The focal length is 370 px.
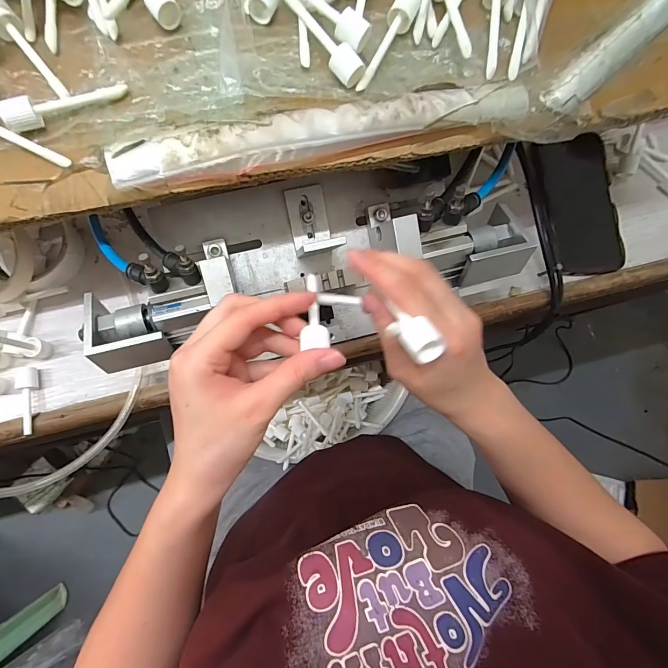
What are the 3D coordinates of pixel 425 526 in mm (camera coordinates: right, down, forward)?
(59, 126, 238)

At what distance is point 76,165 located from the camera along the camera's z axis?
25.2cm

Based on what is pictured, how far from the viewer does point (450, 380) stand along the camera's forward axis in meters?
0.241

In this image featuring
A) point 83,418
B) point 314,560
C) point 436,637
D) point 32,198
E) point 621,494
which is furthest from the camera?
point 621,494

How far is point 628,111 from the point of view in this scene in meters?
0.314

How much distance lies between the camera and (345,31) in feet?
0.896

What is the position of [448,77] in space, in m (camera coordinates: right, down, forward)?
(0.086, -0.195, 0.302)

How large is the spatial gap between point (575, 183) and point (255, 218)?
38.8 cm

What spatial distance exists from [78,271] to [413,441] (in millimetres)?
460

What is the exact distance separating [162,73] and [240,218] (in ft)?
0.383

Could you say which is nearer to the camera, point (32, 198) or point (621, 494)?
point (32, 198)

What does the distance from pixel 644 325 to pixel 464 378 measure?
146.3 centimetres

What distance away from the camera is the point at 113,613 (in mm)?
224

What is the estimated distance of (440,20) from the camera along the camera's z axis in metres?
0.304

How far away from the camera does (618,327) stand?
1.325 metres

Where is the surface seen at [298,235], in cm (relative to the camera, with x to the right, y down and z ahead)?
(-3.5, -9.1, 35.2)

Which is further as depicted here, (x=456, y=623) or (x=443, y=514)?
(x=443, y=514)

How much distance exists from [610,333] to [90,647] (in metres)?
1.570

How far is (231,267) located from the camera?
34.7cm

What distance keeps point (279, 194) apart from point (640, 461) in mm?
1340

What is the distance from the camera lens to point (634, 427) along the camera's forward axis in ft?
4.225

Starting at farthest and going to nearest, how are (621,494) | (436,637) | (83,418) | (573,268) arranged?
(621,494), (573,268), (83,418), (436,637)

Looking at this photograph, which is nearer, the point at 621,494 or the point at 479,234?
the point at 479,234
